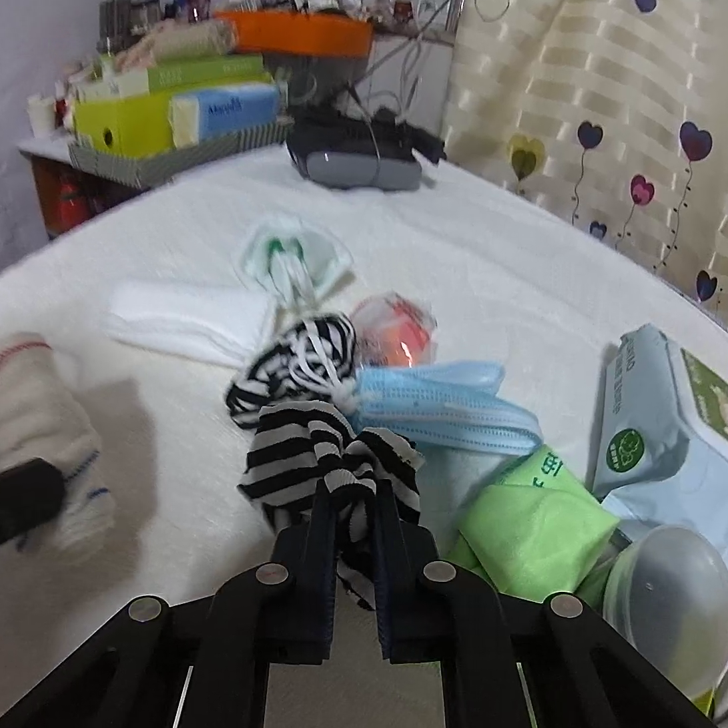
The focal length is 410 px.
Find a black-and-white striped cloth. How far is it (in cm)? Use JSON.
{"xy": [308, 361], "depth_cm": 17.9}
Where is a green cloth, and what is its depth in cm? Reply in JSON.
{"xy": [534, 530], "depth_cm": 14.2}
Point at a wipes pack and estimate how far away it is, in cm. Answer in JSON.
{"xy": [675, 458], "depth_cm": 13.3}
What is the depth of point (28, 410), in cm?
9.9
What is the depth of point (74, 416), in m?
0.12
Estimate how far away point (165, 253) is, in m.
0.28
